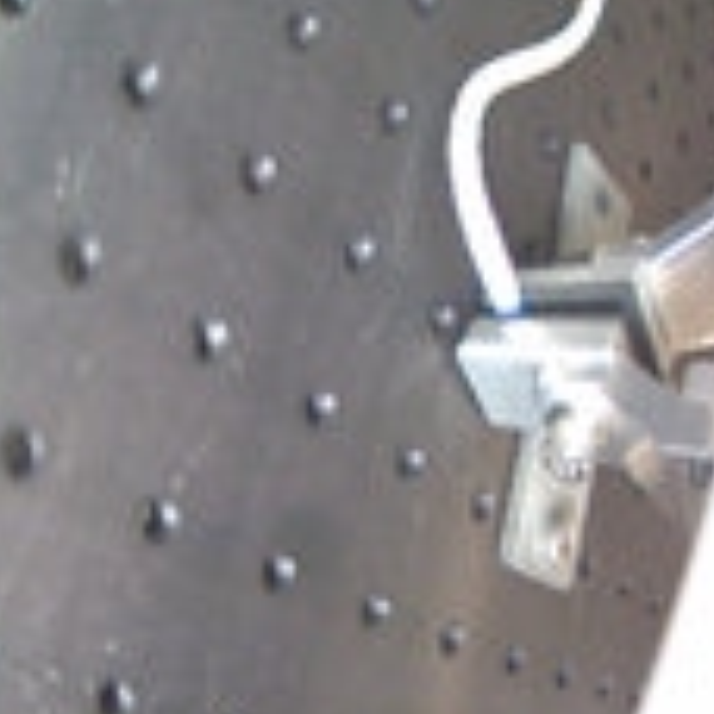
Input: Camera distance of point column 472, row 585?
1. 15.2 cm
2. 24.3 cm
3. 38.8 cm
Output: 1. 15.2 cm
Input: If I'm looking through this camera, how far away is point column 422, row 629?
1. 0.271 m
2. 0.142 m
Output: 2. 0.142 m
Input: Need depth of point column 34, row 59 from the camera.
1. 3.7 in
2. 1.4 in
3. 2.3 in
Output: 1. 3.7 in
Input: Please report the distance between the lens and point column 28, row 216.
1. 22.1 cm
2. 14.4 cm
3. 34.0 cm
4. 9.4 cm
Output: 4. 9.4 cm
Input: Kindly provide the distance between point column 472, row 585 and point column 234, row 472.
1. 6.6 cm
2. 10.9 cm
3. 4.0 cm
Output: 1. 6.6 cm
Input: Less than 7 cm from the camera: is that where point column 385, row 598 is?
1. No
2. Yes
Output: 1. No
